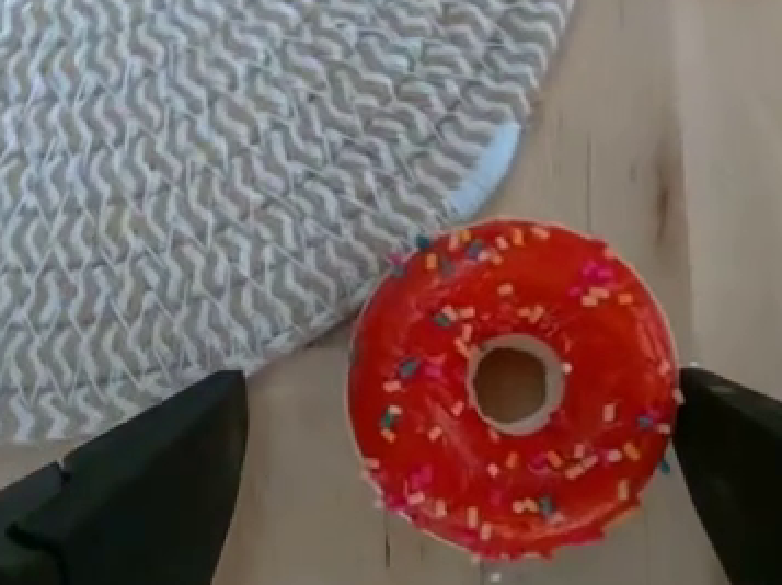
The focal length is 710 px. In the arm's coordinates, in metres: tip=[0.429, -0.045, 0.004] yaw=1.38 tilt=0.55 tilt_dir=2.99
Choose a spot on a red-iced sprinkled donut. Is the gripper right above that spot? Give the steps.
Red-iced sprinkled donut: pixel (515, 388)
Spot straight below the gripper: (472, 398)
Error right in the picture ≈ 0.007 m
Error up in the picture ≈ 0.001 m
Picture right, in the arm's axes = (cos(yaw), sin(yaw)) = (cos(1.38), sin(1.38)) = (0.190, 0.982)
Picture up, in the arm's axes = (-sin(yaw), cos(yaw)) = (-0.982, 0.190)
Move = error right * picture right + error up * picture up = 0.007 * (0.190, 0.982) + 0.001 * (-0.982, 0.190) = (0.000, 0.007) m
Goal = tip + move = (0.429, -0.045) + (0.000, 0.007) = (0.429, -0.038) m
Length of the move = sqrt(0.000^2 + 0.007^2) = 0.007 m
Lined up (within 0.02 m)? 0.007 < 0.02, so yes
